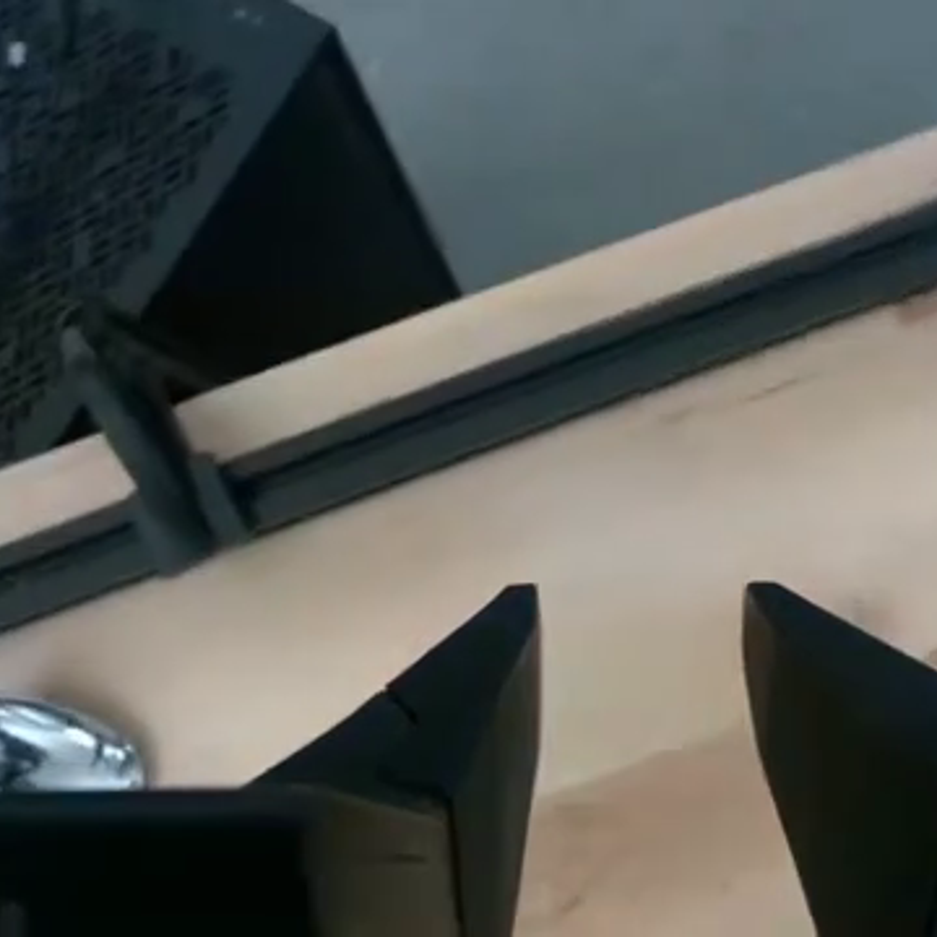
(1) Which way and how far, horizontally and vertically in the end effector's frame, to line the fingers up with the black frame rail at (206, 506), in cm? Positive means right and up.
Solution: (-10.6, -2.9)
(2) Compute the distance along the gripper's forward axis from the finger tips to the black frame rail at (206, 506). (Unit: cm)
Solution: 11.2
